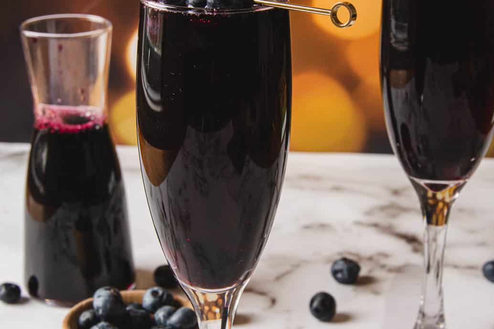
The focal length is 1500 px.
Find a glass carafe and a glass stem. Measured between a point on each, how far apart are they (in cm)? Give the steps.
Glass carafe: pixel (71, 164), depth ~ 72.0 cm
Glass stem: pixel (430, 313), depth ~ 66.8 cm
Gap in the image plane ~ 18.0 cm
Depth gap = 72.0 - 66.8 = 5.2 cm
Total distance = sqrt(gap in the image plane**2 + depth gap**2) = sqrt(18.0**2 + 5.2**2) = 18.7 cm
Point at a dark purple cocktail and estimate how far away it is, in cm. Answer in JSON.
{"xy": [439, 132], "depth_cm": 61.8}
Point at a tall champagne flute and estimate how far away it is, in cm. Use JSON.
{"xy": [214, 219], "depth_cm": 53.1}
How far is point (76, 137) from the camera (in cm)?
72.1
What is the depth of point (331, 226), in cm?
82.6
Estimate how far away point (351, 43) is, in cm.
96.4
